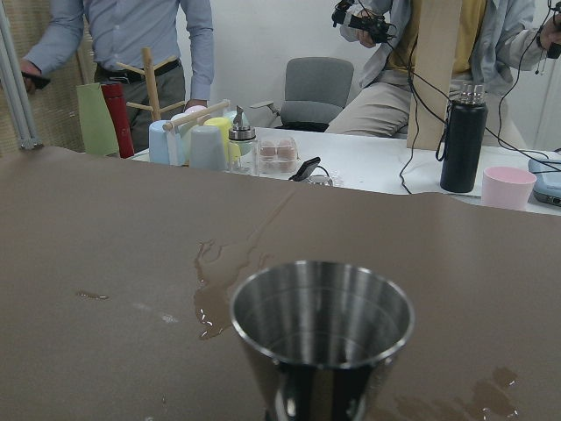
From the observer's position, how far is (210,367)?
0.329 m

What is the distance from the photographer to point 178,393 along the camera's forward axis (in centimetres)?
30.7

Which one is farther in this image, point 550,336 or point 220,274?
point 220,274

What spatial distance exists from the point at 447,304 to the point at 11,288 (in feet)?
1.470

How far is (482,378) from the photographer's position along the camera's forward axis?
12.30 inches

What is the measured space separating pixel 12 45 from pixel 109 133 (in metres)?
0.238

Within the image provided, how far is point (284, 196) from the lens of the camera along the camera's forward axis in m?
0.634

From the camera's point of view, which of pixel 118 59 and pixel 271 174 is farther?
pixel 118 59

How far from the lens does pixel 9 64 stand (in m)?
0.789

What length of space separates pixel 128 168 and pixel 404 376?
2.040 ft

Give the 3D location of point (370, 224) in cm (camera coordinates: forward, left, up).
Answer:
(54.1, -11.9, -1.6)

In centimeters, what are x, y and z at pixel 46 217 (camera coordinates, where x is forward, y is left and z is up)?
(58.1, 33.6, -0.7)

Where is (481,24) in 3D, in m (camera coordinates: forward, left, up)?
(1.424, -0.704, 0.659)

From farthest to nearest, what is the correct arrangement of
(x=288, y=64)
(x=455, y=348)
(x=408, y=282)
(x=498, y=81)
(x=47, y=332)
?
(x=288, y=64) > (x=498, y=81) > (x=408, y=282) > (x=47, y=332) > (x=455, y=348)

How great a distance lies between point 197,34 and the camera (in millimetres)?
1270

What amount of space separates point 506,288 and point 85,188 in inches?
24.70

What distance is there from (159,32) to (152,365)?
1148 millimetres

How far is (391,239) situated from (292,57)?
2188 mm

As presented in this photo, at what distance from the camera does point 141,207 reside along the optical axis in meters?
0.609

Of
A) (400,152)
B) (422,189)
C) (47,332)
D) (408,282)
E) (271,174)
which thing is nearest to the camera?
(47,332)

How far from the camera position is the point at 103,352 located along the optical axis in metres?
0.347

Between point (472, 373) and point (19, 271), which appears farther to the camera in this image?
point (19, 271)

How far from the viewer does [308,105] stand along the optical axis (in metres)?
2.366
